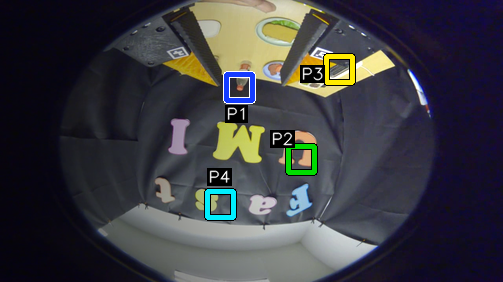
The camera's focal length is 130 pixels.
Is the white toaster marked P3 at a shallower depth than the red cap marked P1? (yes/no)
yes
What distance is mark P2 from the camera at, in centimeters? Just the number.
97.0
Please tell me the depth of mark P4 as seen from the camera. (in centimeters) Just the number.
93.1
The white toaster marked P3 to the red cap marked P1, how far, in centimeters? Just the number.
49.1
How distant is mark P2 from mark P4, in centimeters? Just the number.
80.6
